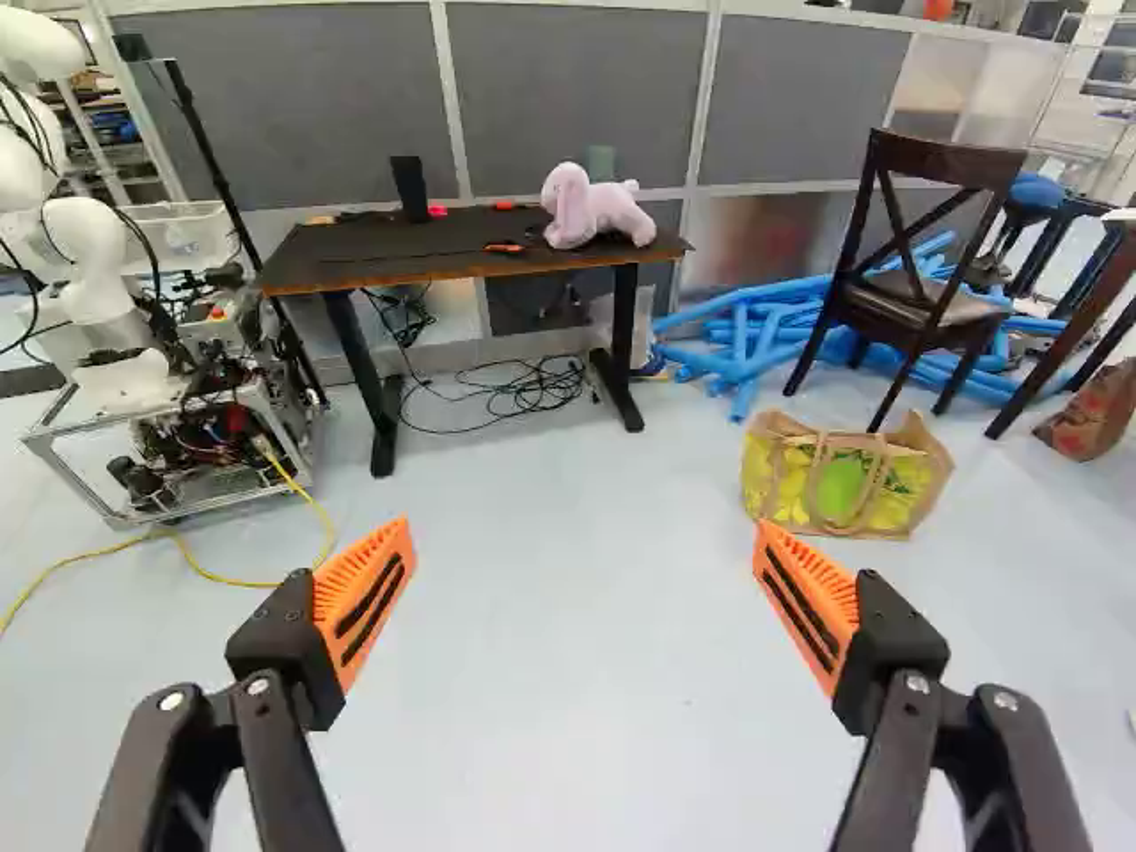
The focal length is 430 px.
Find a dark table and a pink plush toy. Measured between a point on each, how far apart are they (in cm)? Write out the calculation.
Dark table: at (426, 251), depth ~ 110.9 cm
Pink plush toy: at (593, 208), depth ~ 109.4 cm
Difference across the image ~ 44.8 cm
Depth difference = 110.9 - 109.4 = 1.5 cm
Total distance = sqrt(difference across the image**2 + depth difference**2) = sqrt(44.8**2 + 1.5**2) = 44.8 cm
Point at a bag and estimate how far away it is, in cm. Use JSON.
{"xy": [847, 474], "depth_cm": 118.0}
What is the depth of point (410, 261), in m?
1.05
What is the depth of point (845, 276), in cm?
140.6
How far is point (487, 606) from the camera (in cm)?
105.2
